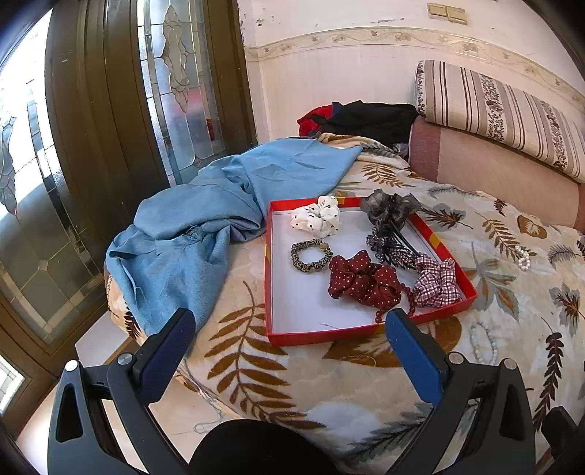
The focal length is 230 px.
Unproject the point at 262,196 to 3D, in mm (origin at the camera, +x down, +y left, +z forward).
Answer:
(-96, 57, 437)

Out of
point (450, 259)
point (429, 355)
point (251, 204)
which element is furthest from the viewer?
point (251, 204)

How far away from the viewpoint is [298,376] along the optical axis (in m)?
0.20

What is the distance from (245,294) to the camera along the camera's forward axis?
11.23 inches

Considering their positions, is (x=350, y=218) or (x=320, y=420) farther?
(x=350, y=218)

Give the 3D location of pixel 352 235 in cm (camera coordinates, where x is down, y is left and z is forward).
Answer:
(-1.5, -9.9, 35.6)

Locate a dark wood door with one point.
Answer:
[91, 128]

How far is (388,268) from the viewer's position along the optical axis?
0.835 feet

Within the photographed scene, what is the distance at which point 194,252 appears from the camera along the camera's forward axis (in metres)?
0.29

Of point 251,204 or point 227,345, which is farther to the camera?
point 251,204

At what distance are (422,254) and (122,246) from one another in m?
0.53

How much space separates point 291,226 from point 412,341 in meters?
0.30

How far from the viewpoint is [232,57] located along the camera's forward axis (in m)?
0.85

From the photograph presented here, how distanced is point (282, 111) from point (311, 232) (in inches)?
42.15

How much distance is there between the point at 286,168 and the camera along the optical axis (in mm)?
620

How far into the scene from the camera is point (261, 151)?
0.72 meters

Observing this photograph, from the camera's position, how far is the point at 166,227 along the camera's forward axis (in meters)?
0.36

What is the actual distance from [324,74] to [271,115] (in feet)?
1.39
